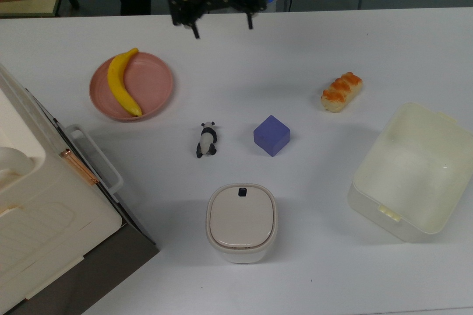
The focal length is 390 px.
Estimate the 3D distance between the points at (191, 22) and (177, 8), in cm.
4.1
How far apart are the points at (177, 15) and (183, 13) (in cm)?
2.0
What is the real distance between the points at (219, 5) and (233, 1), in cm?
2.6
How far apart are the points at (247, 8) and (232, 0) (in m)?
0.035
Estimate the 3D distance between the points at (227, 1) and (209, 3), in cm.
2.9
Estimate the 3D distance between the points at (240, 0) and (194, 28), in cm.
9.1
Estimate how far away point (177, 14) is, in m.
0.609
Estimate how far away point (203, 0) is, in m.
0.588
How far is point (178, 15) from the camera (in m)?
0.611
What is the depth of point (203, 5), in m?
0.591
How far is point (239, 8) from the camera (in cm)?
61.5
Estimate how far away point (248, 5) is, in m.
0.627
